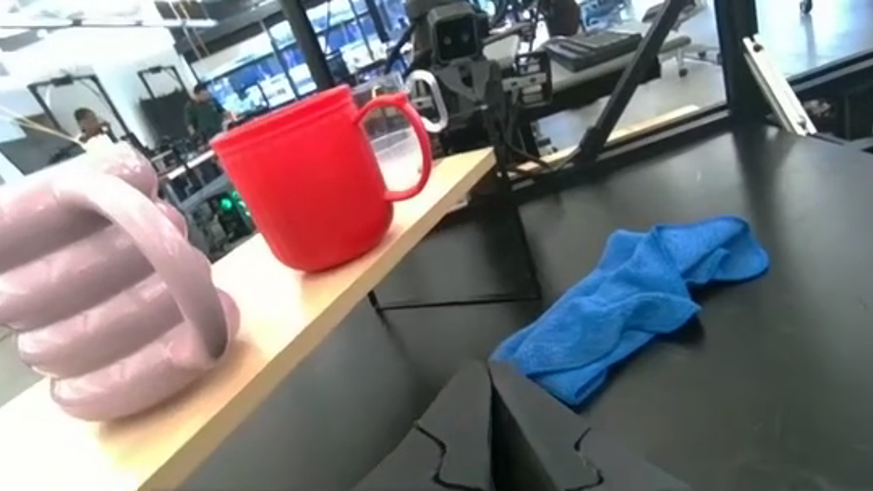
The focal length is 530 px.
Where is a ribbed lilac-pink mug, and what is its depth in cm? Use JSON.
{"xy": [88, 292], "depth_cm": 20.6}
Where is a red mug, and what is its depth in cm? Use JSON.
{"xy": [306, 179], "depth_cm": 28.5}
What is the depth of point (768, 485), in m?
0.255
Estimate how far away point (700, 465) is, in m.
0.280
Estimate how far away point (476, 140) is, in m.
0.684
